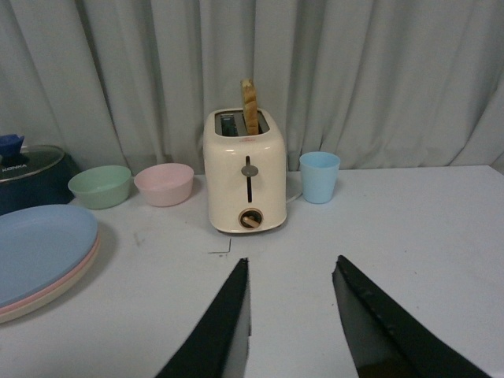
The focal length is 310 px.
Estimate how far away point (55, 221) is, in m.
0.543
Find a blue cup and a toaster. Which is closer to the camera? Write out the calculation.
Blue cup: at (317, 181), depth ≈ 58.3 cm
Toaster: at (246, 165), depth ≈ 46.2 cm
Comparison: 46.2 < 58.3
Closer to the camera: toaster
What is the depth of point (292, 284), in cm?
43.9
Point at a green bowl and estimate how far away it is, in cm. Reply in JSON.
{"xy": [97, 183], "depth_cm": 67.1}
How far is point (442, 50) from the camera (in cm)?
58.0
